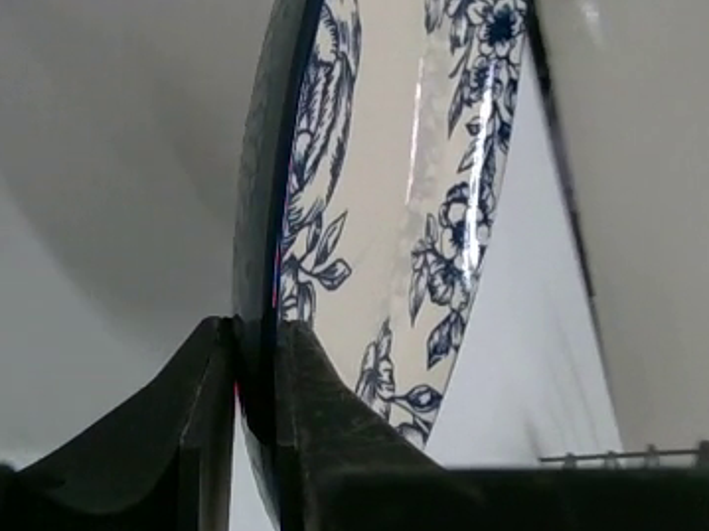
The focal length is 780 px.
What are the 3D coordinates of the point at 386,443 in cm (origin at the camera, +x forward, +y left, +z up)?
(8.6, -0.3, -2.0)

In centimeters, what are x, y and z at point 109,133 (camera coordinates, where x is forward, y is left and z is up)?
(21.6, 7.0, 3.8)

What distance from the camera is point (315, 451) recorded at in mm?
83

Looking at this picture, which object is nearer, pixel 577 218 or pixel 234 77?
pixel 234 77

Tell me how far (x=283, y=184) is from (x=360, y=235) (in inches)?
3.05

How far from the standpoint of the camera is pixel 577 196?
0.67 metres

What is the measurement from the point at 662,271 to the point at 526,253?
0.22m

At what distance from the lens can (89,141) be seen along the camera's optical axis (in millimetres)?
210

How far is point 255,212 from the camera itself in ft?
0.41

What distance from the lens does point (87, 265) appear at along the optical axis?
210mm

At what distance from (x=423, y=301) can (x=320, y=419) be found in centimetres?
13.7

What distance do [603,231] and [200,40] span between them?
1.668ft

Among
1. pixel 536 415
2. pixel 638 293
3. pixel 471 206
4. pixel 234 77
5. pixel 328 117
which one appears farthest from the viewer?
pixel 638 293

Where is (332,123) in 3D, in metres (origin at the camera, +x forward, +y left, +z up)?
(0.176, 0.005, 0.032)

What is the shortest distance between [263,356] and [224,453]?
24mm

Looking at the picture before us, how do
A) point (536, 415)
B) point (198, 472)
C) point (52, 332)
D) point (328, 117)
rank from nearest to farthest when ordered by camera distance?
point (198, 472), point (328, 117), point (52, 332), point (536, 415)

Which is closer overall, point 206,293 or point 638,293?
point 206,293

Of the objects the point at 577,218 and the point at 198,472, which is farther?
the point at 577,218

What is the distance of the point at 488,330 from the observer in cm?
47.3

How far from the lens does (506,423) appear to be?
50.1 centimetres

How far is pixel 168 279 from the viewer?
239 millimetres

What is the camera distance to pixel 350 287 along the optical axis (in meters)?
0.20

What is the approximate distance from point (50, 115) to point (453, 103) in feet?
0.36
